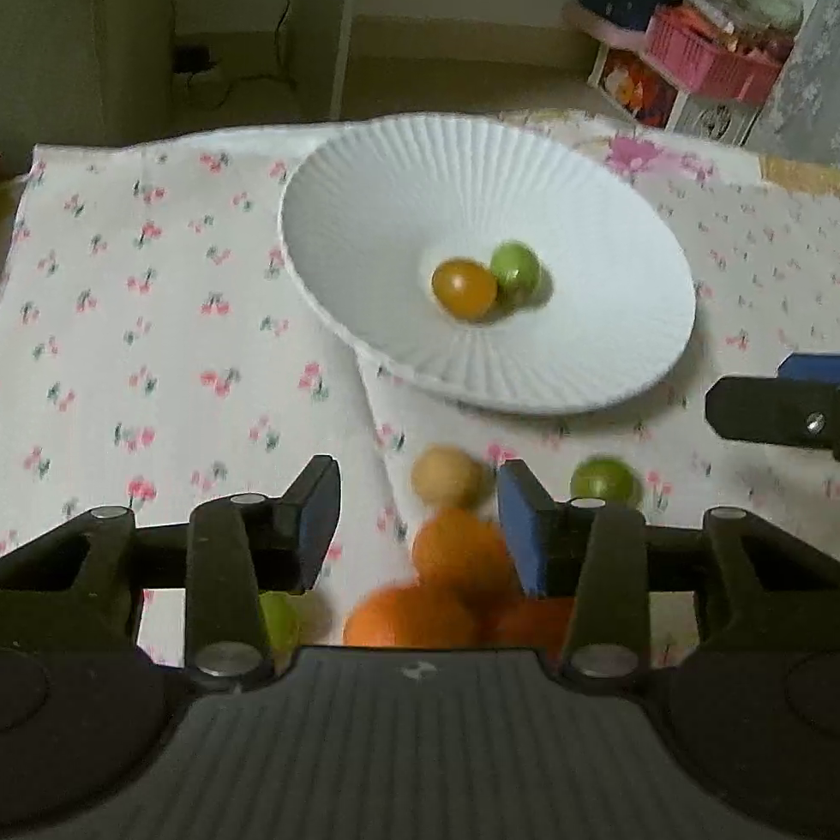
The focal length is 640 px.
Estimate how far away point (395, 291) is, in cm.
31.0
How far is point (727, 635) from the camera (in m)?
0.060
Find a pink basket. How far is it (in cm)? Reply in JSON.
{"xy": [711, 70], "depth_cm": 107.2}
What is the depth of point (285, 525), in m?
0.105
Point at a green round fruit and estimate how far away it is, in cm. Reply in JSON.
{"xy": [601, 477], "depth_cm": 25.0}
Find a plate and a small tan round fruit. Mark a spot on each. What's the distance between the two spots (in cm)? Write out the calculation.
Plate: at (401, 195), depth ≈ 34.9 cm
Small tan round fruit: at (448, 477), depth ≈ 24.0 cm
Offset across the image ≈ 13.2 cm
Depth offset = 34.9 − 24.0 = 10.9 cm
Distance = √(offset across the image² + depth offset²) = √(13.2² + 10.9²) = 17.1 cm
